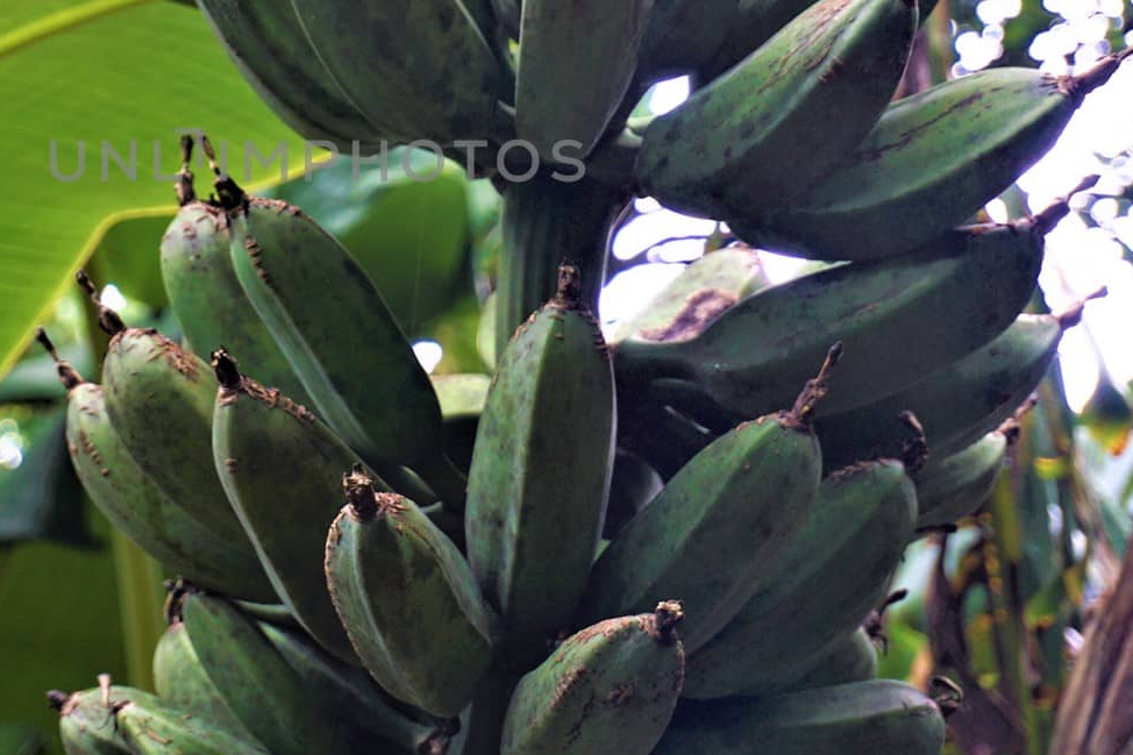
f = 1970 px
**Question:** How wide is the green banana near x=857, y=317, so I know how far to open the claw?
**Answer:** Roughly 4.2 centimetres

